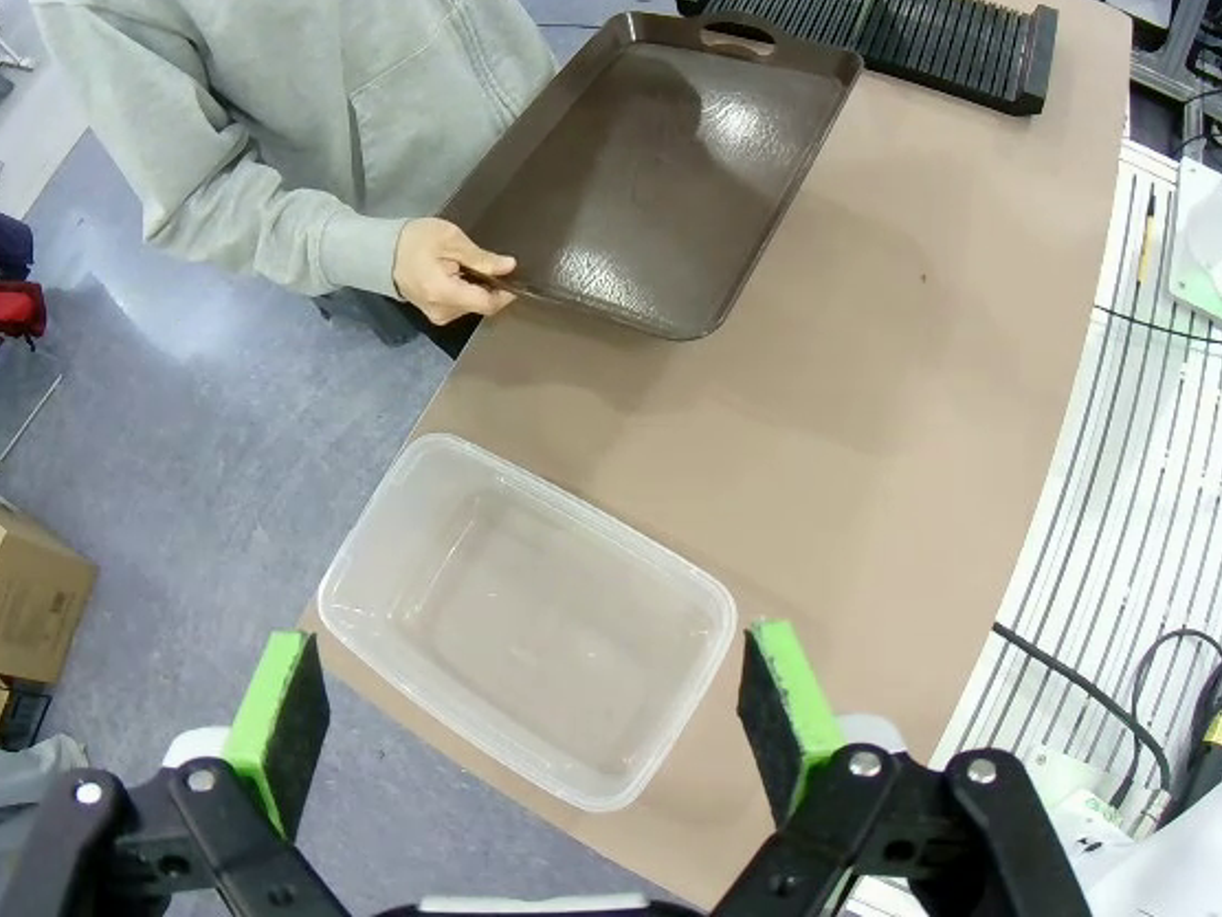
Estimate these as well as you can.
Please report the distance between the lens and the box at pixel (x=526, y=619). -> 72.5cm
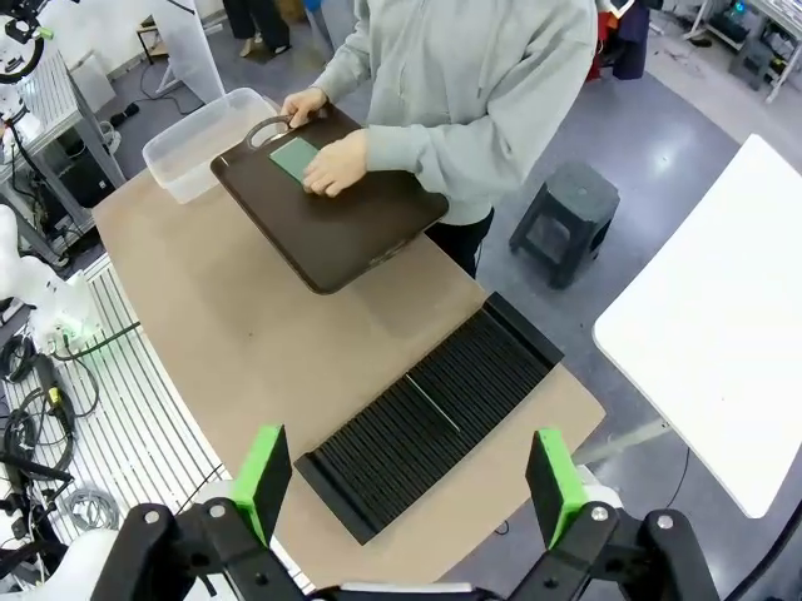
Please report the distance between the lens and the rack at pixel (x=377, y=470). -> 72.1cm
